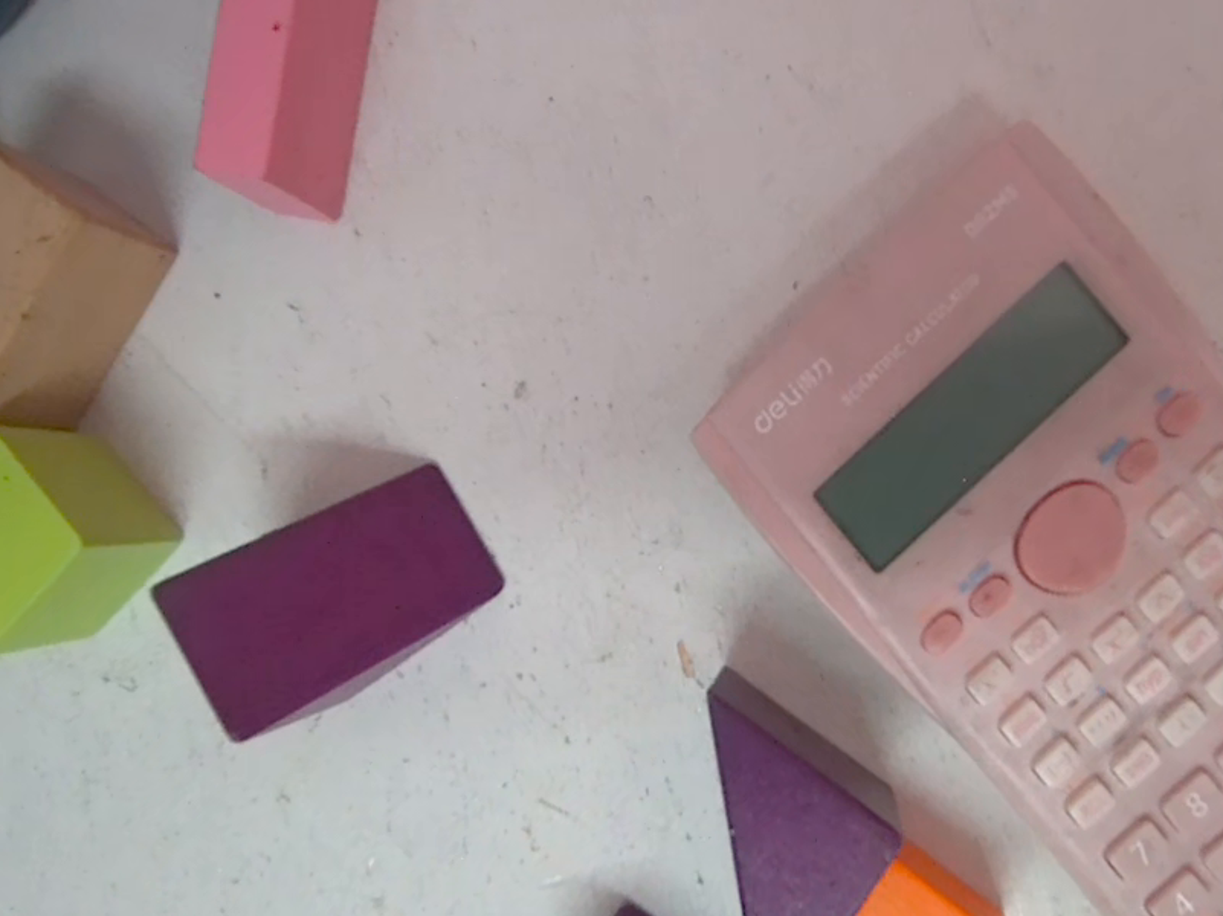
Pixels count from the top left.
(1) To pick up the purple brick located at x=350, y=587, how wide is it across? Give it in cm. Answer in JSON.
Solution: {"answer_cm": 3.1}
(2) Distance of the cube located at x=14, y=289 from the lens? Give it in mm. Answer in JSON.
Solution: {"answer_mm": 191}
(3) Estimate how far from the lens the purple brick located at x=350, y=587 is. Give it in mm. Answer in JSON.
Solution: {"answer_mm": 194}
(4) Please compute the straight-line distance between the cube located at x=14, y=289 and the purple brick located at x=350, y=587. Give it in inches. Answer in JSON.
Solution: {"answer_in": 3.2}
